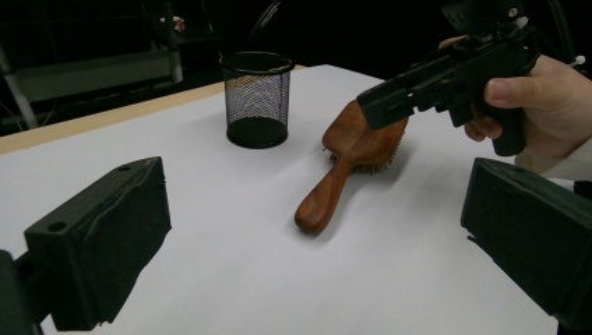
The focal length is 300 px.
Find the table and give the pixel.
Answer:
(210,265)

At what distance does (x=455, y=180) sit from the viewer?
14.02 inches

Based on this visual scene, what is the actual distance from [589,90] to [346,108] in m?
0.23

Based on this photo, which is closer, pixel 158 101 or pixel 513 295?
pixel 513 295

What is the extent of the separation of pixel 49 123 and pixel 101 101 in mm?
329

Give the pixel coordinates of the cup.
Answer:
(257, 98)

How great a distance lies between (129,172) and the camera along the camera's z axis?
0.08 metres

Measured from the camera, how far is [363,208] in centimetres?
30.4

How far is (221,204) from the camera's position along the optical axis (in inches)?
11.58

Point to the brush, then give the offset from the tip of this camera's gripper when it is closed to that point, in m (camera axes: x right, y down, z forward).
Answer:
[345, 164], offset (0.041, -0.005, 0.202)

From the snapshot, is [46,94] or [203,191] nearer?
[203,191]

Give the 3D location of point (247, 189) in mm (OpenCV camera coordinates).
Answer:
(-50, 23, 316)

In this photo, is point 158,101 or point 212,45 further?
point 212,45

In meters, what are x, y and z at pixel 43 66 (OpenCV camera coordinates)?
(-1.213, -0.488, 1.448)

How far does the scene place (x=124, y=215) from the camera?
72 millimetres

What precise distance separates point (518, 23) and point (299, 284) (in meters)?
0.26

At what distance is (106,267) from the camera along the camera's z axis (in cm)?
6.6

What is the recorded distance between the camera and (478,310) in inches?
8.56

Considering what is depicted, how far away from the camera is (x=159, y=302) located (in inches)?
8.14

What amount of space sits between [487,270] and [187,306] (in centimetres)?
23.7
